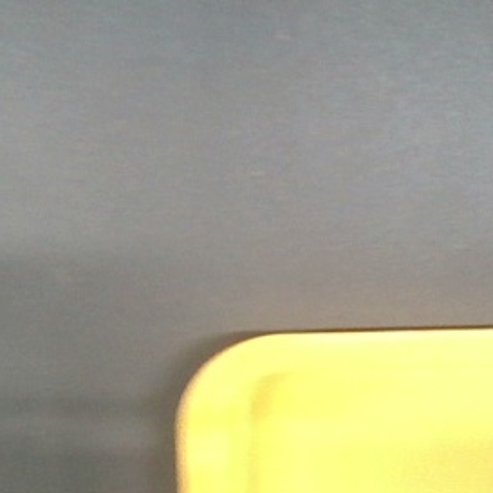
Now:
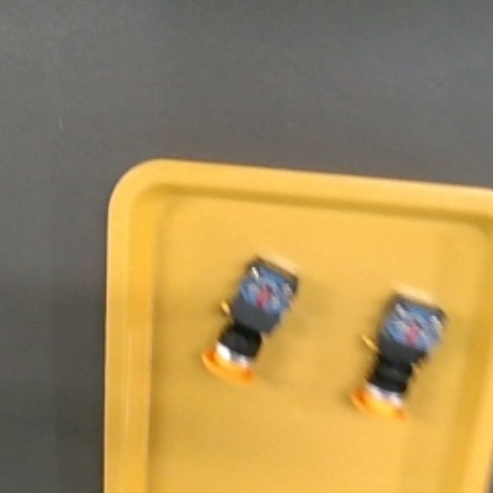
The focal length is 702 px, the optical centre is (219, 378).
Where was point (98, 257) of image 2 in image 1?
[148, 474]
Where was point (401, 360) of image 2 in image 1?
out of view
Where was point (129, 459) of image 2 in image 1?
out of view
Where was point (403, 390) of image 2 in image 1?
out of view
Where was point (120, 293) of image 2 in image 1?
out of view
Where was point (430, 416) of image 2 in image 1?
out of view
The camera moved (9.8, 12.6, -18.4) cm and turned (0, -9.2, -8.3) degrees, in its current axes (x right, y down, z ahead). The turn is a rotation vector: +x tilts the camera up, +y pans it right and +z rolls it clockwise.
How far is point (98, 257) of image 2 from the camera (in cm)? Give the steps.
In image 1: (148, 474)
Lens distortion: small
Without the rotation = (148, 474) rotated by (0, 9.2, 8.3) degrees = (248, 470)
Disparity in y = 470 - 257 = 213 px
Pixels from centre = 470 - 378 = 92 px
Depth = (focal length * move down - pixels from centre * move ahead) / disparity = (702 * 12.6 - 92 * (-18.4)) / 213 = (8845.2 - (-1692.8)) / 213 = 10538 / 213 = 49.5 cm
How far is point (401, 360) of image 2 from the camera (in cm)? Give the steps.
In image 1: out of view, so can't triangulate
Depth: about 44.9 cm
